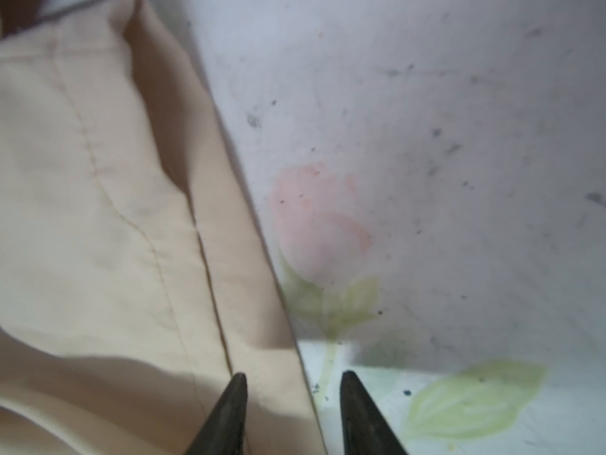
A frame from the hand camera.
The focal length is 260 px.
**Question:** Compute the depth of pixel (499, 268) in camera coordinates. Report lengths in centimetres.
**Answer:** Roughly 8.3cm

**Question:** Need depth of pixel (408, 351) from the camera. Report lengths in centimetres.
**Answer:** Roughly 9.7cm

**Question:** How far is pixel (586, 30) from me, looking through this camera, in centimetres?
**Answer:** Roughly 6.5cm

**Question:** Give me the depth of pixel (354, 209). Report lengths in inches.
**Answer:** Roughly 3.4in

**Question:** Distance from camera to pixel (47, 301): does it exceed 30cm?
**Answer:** No

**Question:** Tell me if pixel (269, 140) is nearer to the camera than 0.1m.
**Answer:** Yes

